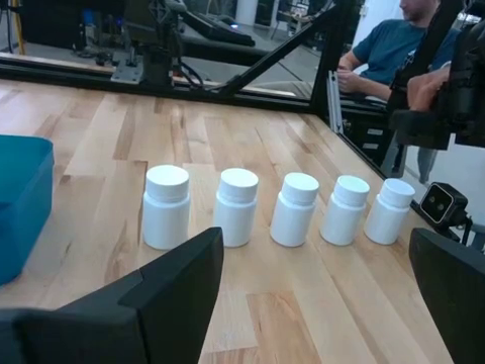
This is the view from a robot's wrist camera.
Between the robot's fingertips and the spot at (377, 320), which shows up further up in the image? The robot's fingertips are further up in the image.
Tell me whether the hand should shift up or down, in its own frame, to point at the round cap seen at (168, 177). Shift down.
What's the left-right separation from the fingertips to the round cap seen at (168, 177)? Should be 0.114 meters left.
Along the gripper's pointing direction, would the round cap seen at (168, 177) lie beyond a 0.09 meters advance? yes
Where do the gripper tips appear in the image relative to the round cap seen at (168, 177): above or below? In the image, the gripper tips are below the round cap seen at (168, 177).
